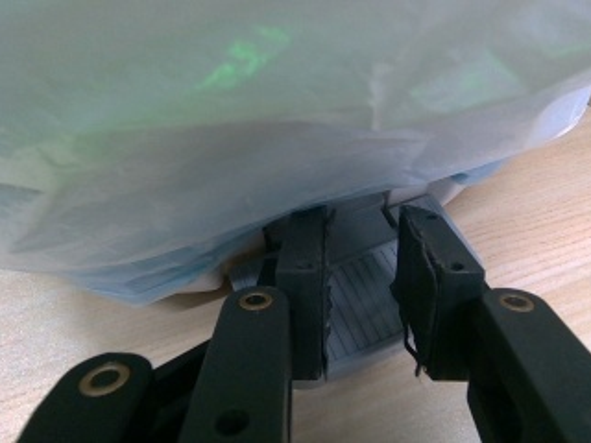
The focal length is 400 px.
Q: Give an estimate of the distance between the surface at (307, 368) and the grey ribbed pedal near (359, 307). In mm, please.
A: ~26 mm.
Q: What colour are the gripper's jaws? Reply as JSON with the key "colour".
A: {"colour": "black"}
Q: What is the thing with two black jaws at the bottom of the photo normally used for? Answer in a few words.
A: Gripping and picking up objects
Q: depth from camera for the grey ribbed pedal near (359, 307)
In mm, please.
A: ~99 mm.
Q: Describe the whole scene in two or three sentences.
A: A black two-jawed gripper reaches in from the bottom of the photo towards a grey, ribbed, pedal-like part. Above it, a pale, translucent plastic bag or sheet fills the top of the view, with faint green patches showing on it. Everything is over a light, wood-grained surface.
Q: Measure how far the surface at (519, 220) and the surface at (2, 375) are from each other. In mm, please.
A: ~169 mm.
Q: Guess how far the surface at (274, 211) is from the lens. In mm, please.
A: ~91 mm.
